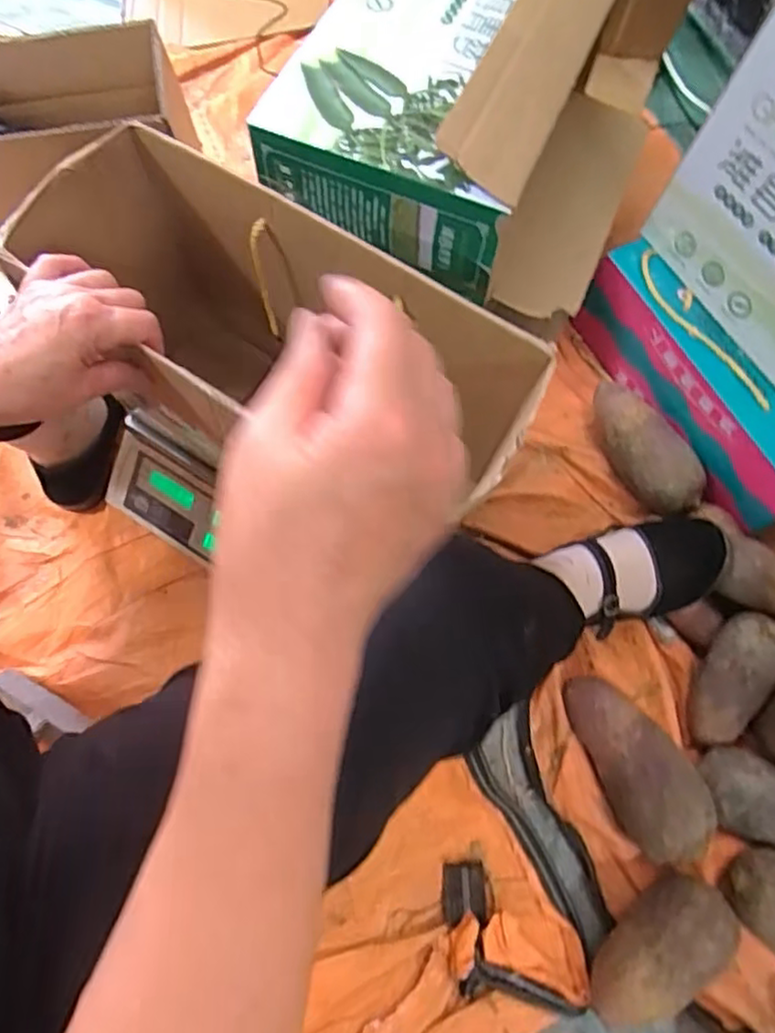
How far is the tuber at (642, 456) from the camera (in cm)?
73.8
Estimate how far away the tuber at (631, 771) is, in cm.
61.8
